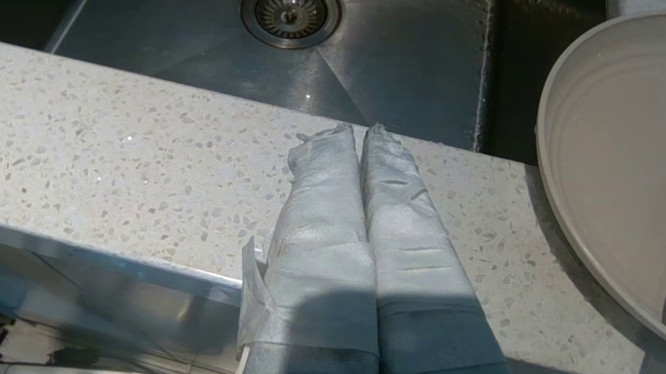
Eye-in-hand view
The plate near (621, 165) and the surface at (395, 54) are 356 millimetres apart.
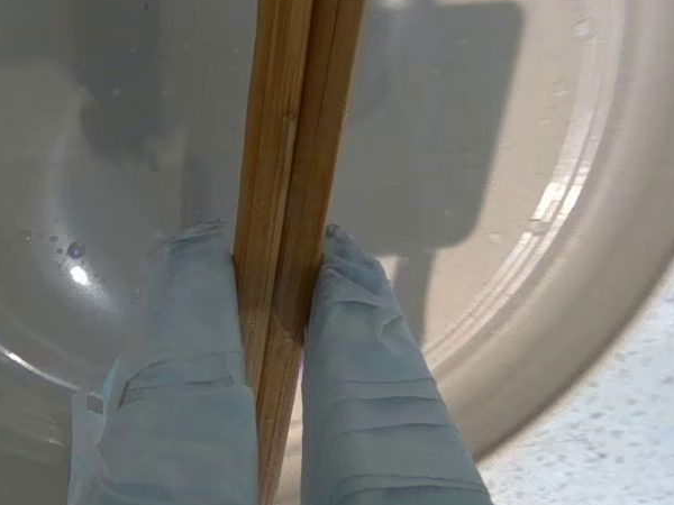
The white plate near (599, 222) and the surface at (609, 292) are 16 millimetres apart.
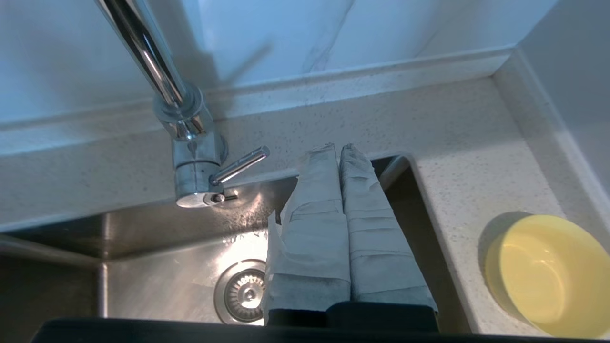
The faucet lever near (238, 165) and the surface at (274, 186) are 113 millimetres apart.
